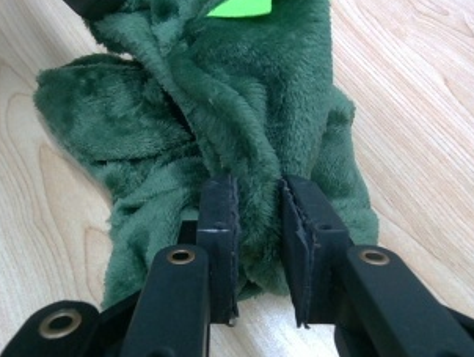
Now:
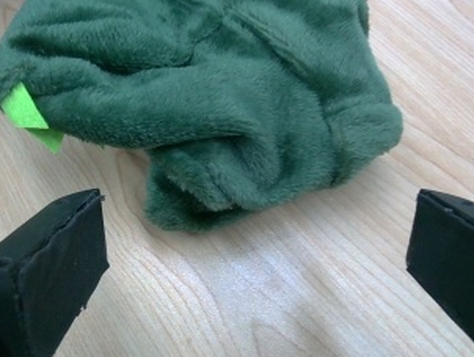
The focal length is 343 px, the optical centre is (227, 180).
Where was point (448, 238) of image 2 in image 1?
on the gripper
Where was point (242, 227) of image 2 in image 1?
hidden
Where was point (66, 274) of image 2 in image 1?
on the gripper
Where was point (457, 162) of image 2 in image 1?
[434, 266]
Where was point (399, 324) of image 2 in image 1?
out of view
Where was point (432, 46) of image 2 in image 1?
[422, 132]
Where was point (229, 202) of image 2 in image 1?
hidden
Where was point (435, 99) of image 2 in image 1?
[418, 193]
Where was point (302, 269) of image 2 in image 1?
out of view
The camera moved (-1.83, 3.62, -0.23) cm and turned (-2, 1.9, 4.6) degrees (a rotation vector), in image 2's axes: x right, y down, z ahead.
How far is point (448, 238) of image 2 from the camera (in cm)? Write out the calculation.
Same point in image 1: it moves with the camera, so can't triangulate
Estimated depth ~ 7.7 cm
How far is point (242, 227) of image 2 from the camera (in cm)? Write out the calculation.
Same point in image 1: hidden, so can't triangulate
Estimated depth ~ 14.9 cm
